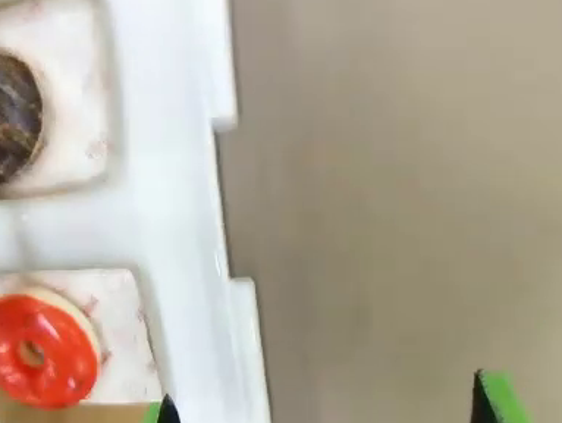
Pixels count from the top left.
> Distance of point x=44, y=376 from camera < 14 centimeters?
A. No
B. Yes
A
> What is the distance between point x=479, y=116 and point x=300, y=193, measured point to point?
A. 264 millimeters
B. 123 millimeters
B
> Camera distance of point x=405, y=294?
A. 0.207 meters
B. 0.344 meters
B
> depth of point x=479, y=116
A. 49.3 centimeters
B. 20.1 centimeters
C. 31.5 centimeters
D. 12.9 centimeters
C
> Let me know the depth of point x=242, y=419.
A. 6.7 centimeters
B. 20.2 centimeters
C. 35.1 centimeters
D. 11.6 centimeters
C
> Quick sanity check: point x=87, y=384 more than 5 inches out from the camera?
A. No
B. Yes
B
